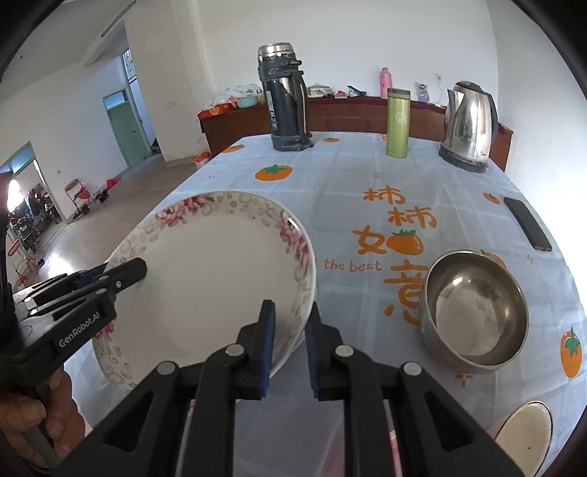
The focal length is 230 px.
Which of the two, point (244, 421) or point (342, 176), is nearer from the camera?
point (244, 421)

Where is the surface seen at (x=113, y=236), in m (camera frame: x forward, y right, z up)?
(2.174, -2.141, 0.184)

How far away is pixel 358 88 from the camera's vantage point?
1.89 metres

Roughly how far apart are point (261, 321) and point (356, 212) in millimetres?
298

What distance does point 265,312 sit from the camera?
103 millimetres

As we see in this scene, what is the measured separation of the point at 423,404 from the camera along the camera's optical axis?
46mm

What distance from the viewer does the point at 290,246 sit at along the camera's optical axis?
0.15 metres

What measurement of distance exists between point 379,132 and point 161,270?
228.8 cm

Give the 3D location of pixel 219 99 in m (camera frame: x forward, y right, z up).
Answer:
(2.188, -0.818, 1.834)

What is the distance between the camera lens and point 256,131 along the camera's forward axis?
2281mm

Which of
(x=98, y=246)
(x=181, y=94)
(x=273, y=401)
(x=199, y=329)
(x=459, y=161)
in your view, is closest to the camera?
(x=199, y=329)

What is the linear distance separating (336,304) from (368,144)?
546 mm

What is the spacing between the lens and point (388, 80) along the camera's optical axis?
5.282 feet

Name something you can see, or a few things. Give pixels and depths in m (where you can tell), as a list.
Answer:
- small cream bowl [528, 429]
- black phone [528, 224]
- steel bowl [473, 308]: 0.172 m

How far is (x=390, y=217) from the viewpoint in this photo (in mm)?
329

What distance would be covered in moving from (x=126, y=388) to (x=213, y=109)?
2842mm

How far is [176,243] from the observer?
7.21 inches
